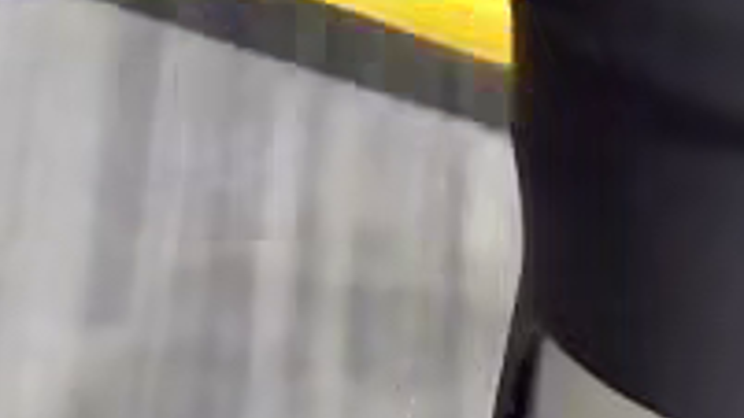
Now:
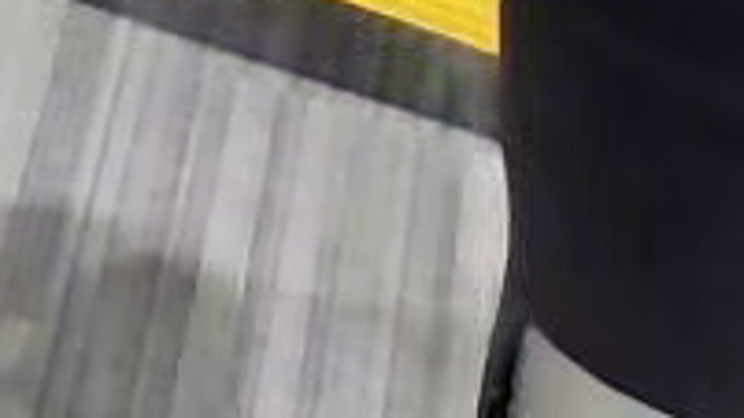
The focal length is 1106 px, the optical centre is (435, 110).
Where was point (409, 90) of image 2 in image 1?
[416, 84]
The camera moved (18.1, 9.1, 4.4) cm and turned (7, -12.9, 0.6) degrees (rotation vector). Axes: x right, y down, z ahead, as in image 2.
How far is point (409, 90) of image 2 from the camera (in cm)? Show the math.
In image 1: (416, 84)
Lens distortion: small
Without the rotation = (416, 84) rotated by (-7, 12.9, -0.6) degrees = (670, 220)
Disparity in x = 670 - 409 = 261 px
Pixels from centre = 670 - 435 = 235 px
Depth = (focal length * move right - pixels from centre * move ahead) / disparity = (1106 * 18.1 - 235 * 4.4) / 261 = (20018.6 - 1034) / 261 = 18984.6 / 261 = 72.7 cm
